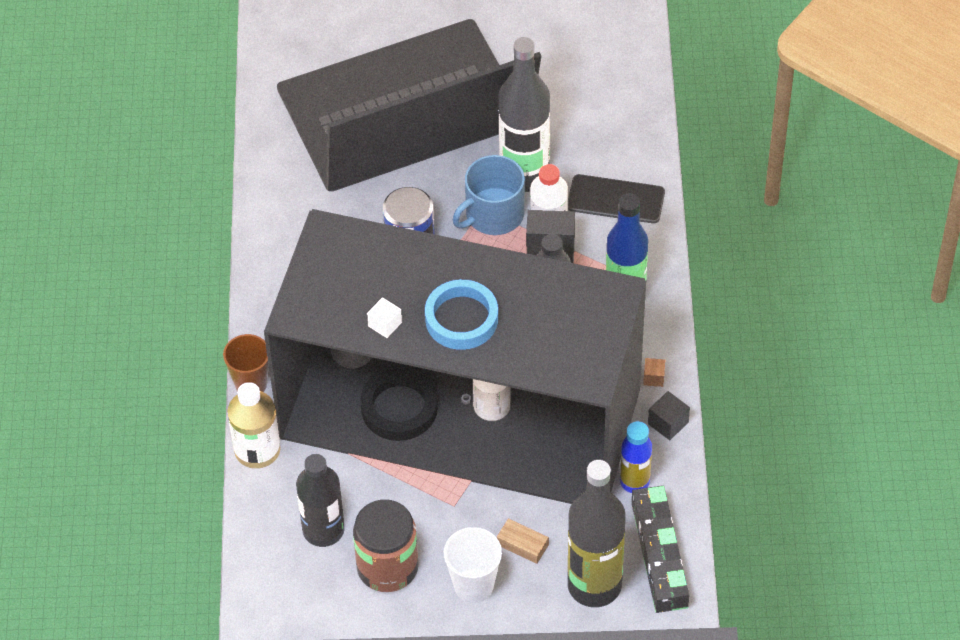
Prompt: How far into the scene is the spot at pixel (529,115), counting from the camera?
(a) 4.1 metres
(b) 2.1 metres
(c) 1.1 metres
(d) 0.5 metres
Response: (a) 4.1 metres

Prompt: How far into the scene is the spot at pixel (577,193), counting from the camera?
(a) 9.2 metres
(b) 43.3 metres
(c) 19.9 metres
(d) 4.2 metres
Response: (d) 4.2 metres

Prompt: How far into the scene is the phone at (608,193), counting from the camera?
(a) 2.5 metres
(b) 4.2 metres
Response: (b) 4.2 metres

Prompt: How far into the scene is the cup at (247,360), counting from the camera?
(a) 4.0 metres
(b) 11.9 metres
(c) 6.9 metres
Response: (a) 4.0 metres

Prompt: How far into the scene is the mug at (493,196), counting from the camera?
(a) 4.2 metres
(b) 2.5 metres
Response: (a) 4.2 metres

